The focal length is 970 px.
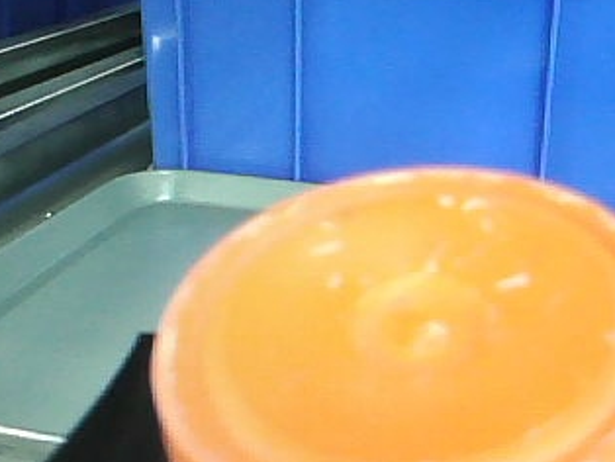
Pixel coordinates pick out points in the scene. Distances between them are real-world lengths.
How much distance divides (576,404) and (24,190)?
55.9 centimetres

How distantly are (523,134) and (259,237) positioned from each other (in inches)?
17.58

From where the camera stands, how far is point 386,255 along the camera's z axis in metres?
0.10

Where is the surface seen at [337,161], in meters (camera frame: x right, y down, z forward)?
(0.017, -0.040, 0.562)

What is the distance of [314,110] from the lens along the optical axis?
0.55 meters

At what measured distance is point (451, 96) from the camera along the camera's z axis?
1.735ft

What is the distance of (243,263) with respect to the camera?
97 millimetres

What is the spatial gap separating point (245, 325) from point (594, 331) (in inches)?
1.23

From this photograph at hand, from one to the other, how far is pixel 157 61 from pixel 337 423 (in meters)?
0.51

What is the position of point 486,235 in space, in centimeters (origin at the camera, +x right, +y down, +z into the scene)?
(1.8, 0.1, 9.6)

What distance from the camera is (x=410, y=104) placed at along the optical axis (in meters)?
0.54

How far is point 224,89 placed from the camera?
560 millimetres

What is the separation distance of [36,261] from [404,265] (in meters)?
0.41

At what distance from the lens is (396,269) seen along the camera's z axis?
93 millimetres

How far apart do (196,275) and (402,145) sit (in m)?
0.46

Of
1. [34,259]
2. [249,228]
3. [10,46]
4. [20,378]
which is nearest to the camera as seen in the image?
[249,228]

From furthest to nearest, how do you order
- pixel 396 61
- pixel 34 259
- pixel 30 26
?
1. pixel 30 26
2. pixel 396 61
3. pixel 34 259

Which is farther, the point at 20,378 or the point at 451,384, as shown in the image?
the point at 20,378

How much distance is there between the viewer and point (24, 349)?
1.404 ft

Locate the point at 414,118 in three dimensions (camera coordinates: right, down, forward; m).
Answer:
(0.060, -0.063, 0.540)

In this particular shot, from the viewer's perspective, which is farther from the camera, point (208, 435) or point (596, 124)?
point (596, 124)

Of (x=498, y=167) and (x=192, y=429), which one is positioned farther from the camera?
(x=498, y=167)

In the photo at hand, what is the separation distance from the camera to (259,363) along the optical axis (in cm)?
8.7
